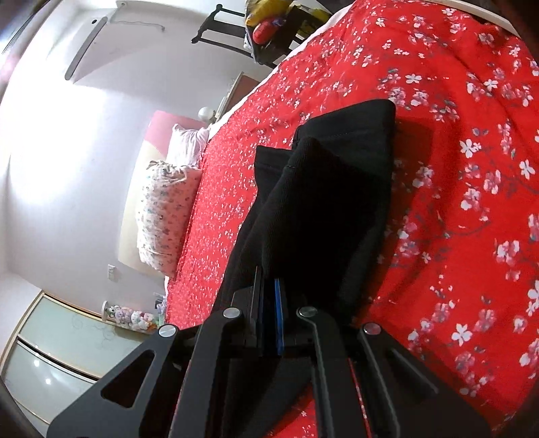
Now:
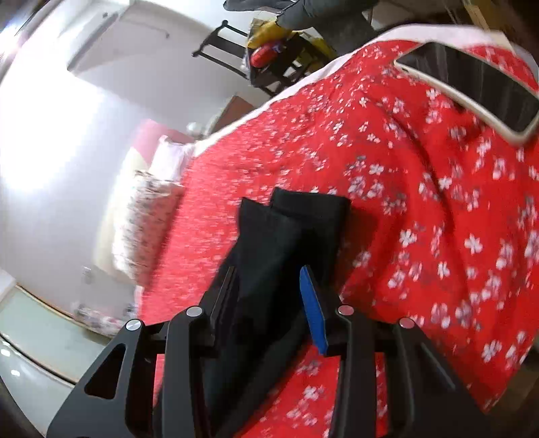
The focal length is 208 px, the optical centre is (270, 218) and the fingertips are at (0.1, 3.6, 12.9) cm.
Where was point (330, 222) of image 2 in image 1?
[380, 127]
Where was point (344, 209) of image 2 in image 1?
[392, 113]
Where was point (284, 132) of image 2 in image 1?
[298, 83]
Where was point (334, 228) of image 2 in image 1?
[386, 135]
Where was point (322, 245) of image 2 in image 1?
[372, 164]
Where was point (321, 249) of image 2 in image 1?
[371, 170]
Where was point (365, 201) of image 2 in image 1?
[410, 110]
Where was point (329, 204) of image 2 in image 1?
[373, 106]
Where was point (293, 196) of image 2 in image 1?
[322, 121]
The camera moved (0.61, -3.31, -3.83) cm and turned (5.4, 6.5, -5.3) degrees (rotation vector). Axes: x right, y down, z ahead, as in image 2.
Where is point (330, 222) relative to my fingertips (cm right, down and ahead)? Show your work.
Match in image 1: (380, 127)
Lens distortion: too large to triangulate
Depth by eye ~ 14.6 cm
Right of the camera = (x - centre x) * depth / focal length = (330 - 270) * 14.6 / 208 = 4.2 cm
Down from the camera = (y - centre y) * depth / focal length = (222 - 218) * 14.6 / 208 = 0.3 cm
Offset = (right, down, depth) - fingertips = (4.2, 0.3, 14.6) - (0.1, 3.6, 12.9) = (4.1, -3.3, 1.7) cm
Between the fingers? no
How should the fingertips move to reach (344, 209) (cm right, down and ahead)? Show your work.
Match in image 1: (392, 113)
Lens distortion: too large to triangulate
Depth by eye ~ 14.2 cm
Right of the camera ~ 5.3 cm
Down from the camera ~ -0.6 cm
Offset = (right, down, depth) - fingertips = (5.3, -0.6, 14.2) - (0.1, 3.6, 12.9) = (5.2, -4.2, 1.3) cm
Between the fingers? no
